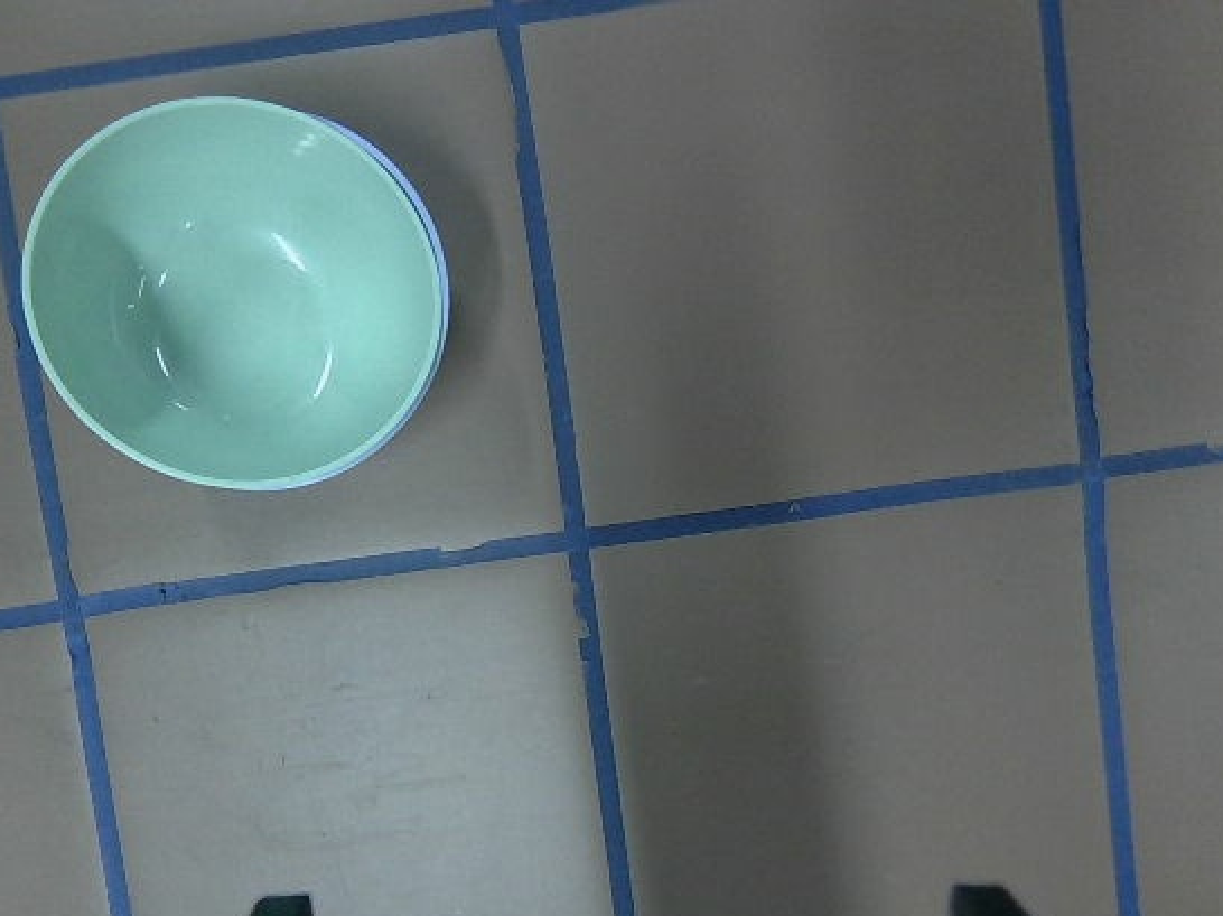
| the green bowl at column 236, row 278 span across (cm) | 16.0 |
